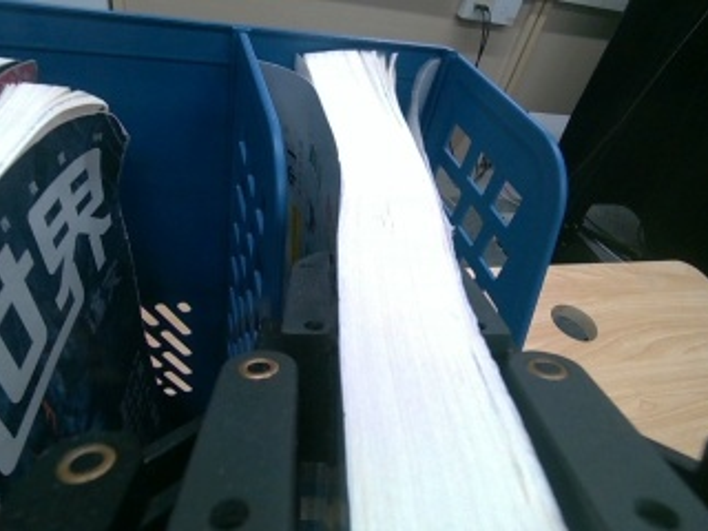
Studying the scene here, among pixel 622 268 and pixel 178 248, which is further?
pixel 622 268

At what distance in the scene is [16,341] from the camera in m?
0.104

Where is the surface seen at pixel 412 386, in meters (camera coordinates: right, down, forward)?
(0.008, 0.017, 0.070)

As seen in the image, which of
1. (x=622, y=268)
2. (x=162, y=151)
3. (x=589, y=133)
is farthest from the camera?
(x=589, y=133)

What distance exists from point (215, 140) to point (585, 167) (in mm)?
1559

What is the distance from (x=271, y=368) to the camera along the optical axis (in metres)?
0.072

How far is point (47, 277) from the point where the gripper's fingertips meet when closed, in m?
0.082

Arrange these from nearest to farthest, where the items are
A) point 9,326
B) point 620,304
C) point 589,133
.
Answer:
point 9,326, point 620,304, point 589,133

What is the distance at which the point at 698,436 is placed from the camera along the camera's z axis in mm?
437

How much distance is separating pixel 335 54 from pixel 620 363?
1.456ft

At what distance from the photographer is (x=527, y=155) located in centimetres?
15.3

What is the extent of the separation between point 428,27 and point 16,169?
150.7 centimetres

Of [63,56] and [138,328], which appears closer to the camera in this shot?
[63,56]

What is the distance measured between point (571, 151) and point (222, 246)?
60.73 inches

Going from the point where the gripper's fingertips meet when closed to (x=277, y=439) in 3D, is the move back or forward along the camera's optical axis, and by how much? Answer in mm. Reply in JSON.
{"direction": "back", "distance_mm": 55}

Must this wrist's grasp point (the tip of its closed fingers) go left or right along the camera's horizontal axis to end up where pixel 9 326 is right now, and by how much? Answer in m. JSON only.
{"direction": "left", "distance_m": 0.079}

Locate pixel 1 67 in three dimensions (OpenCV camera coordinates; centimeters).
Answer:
(-9.9, -5.6, 12.8)

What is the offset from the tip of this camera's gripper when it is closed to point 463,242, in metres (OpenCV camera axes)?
(0.039, -0.016, 0.073)

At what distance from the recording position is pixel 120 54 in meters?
0.153

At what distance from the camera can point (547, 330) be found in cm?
49.4

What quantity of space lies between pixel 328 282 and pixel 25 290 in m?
0.072

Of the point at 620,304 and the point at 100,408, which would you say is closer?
the point at 100,408

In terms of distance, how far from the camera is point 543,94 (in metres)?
1.690

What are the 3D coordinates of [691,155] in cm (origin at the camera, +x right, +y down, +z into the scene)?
(100.7, -32.8, 148.7)

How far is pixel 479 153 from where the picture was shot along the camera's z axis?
0.576 feet

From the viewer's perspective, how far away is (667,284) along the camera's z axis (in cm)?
60.1

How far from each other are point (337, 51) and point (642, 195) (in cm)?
177.7
